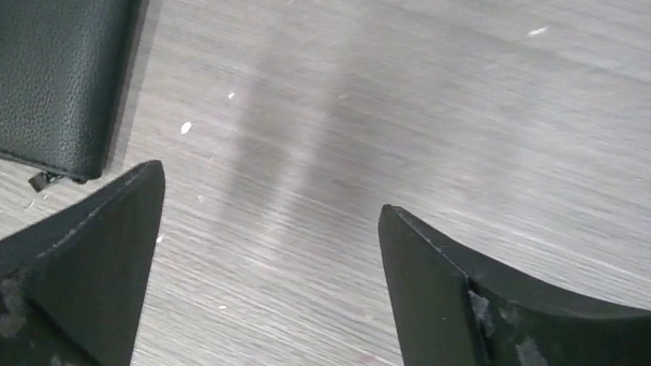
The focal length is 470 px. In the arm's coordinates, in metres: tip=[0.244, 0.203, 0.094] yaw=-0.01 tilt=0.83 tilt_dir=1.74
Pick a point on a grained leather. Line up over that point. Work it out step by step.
Grained leather: pixel (17, 31)
Going straight down, the gripper lands at: (300, 183)
Error right in the picture ~ -0.146 m
Error up in the picture ~ 0.077 m
Picture right, in the arm's axes = (cos(yaw), sin(yaw)) = (cos(-0.01), sin(-0.01)) = (1.000, -0.010)
Picture up, in the arm's axes = (-sin(yaw), cos(yaw)) = (0.010, 1.000)
Move = error right * picture right + error up * picture up = -0.146 * (1.000, -0.010) + 0.077 * (0.010, 1.000) = (-0.145, 0.078) m
New position = tip + move = (0.244, 0.203) + (-0.145, 0.078) = (0.099, 0.281) m
Distance to move = sqrt((-0.145)**2 + 0.078**2) = 0.165 m
Lined up already (within 0.02 m)? 0.165 >= 0.02, so no
